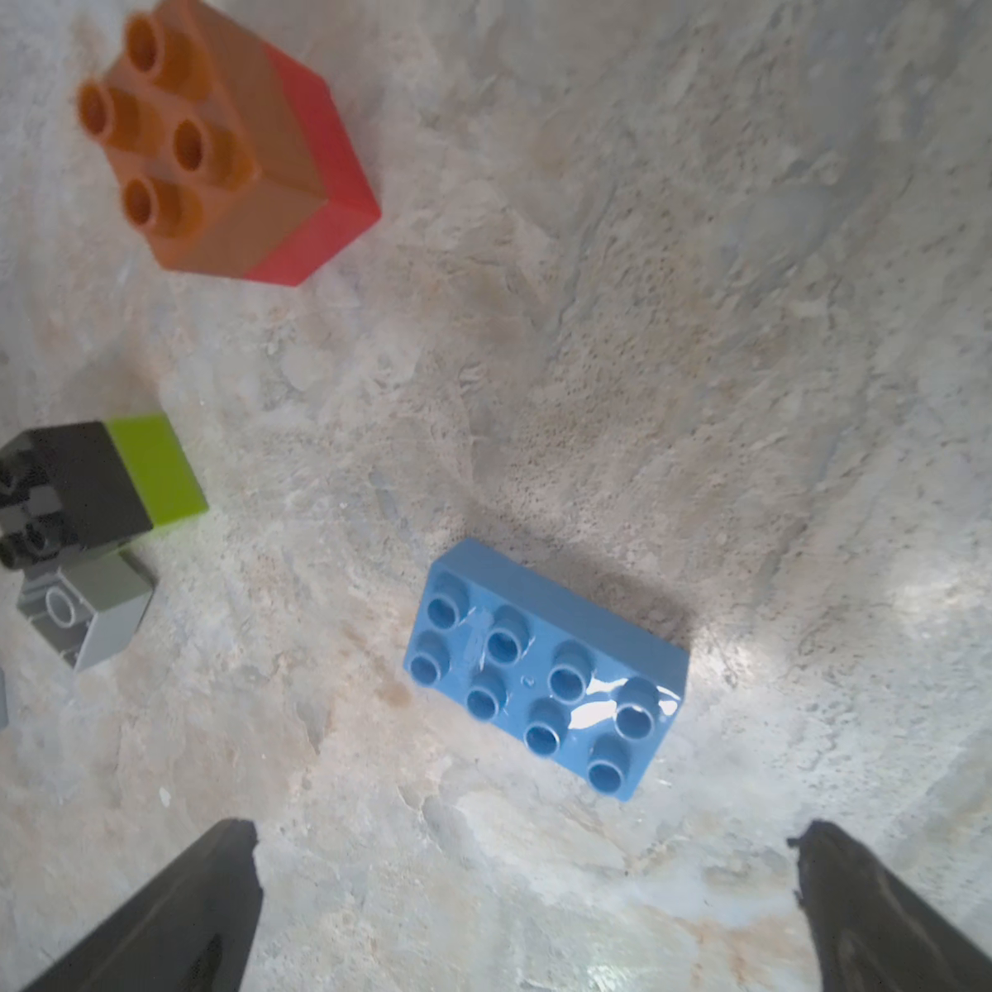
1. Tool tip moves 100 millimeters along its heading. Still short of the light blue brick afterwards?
no
